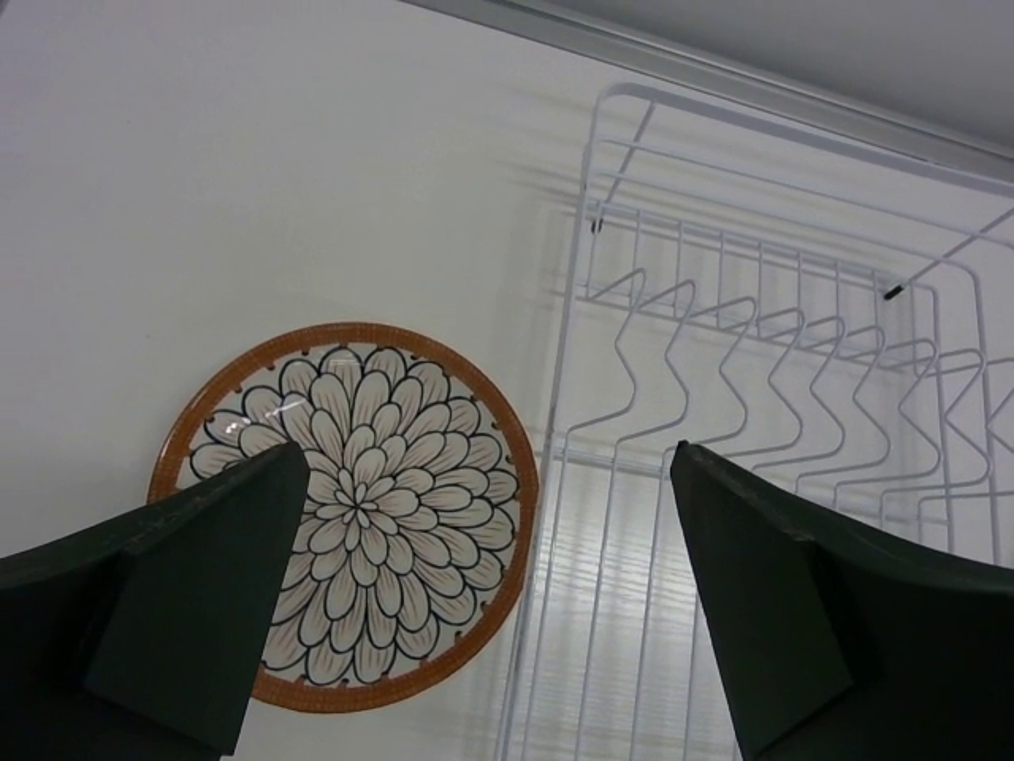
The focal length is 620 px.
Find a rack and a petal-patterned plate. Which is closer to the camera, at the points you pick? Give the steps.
Rack: pixel (772, 316), depth ≈ 45.0 cm
Petal-patterned plate: pixel (406, 566), depth ≈ 35.2 cm
Comparison: 35.2 < 45.0
Closer: petal-patterned plate
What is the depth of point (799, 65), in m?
0.526
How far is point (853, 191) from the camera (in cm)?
49.7
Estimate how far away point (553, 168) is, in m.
0.451
